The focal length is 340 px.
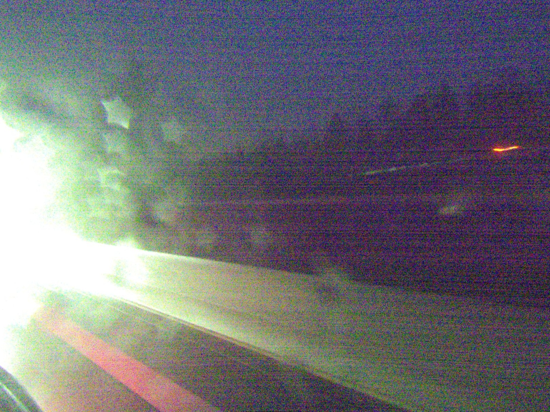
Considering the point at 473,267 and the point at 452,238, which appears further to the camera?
the point at 452,238

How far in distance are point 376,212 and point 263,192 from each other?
2.23 metres

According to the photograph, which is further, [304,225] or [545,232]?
[304,225]

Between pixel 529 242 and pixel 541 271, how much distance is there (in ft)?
1.24

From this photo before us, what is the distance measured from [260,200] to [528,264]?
13.3 ft

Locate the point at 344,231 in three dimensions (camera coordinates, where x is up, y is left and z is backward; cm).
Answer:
(-30, -82, -406)

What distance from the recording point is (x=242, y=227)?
5308 millimetres

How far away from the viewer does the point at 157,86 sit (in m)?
1.27

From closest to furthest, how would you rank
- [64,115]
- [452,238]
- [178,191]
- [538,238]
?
1. [64,115]
2. [538,238]
3. [452,238]
4. [178,191]

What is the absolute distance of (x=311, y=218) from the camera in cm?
481

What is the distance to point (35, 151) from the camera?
4130 millimetres

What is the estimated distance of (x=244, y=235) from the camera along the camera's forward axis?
4.97 m

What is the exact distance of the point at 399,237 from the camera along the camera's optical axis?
12.0 feet

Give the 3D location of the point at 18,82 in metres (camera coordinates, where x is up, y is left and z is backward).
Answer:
(0.37, 0.80, -1.07)

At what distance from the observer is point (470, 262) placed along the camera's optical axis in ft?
9.26

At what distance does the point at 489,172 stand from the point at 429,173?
7.09m

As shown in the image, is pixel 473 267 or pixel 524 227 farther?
pixel 524 227

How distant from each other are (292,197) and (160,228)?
111 inches

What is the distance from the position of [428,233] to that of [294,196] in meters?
2.45

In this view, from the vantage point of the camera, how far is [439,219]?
145 inches

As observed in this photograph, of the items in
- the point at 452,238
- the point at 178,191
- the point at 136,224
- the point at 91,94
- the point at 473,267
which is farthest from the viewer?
the point at 178,191

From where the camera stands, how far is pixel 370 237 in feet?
12.3

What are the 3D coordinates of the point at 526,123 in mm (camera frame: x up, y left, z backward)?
(7411, -23334, -31793)
